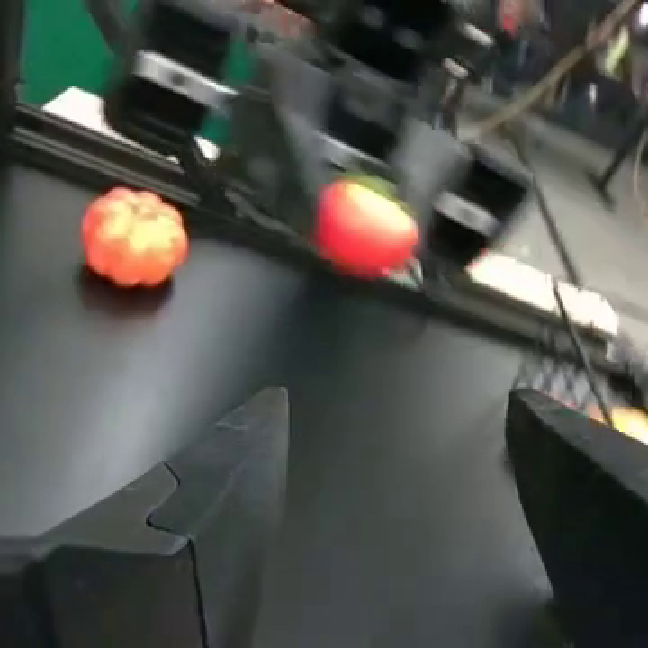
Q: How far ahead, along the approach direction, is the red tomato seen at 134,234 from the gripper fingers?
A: Looks like 34.5 cm.
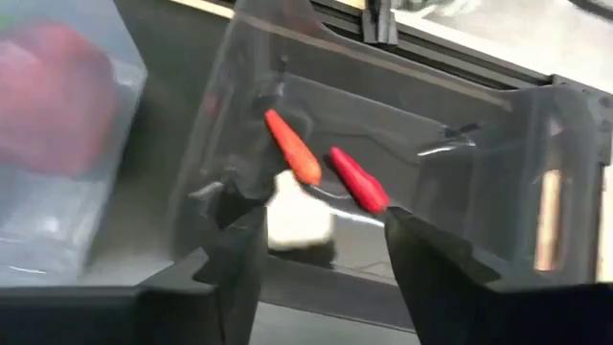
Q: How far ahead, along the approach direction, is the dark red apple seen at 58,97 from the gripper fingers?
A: Looks like 4.9 cm.
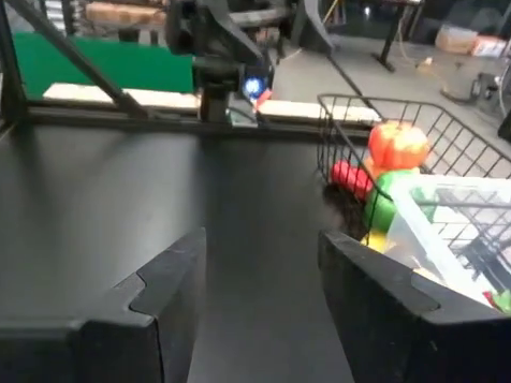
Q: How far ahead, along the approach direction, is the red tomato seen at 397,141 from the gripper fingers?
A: Looks like 38.5 cm.
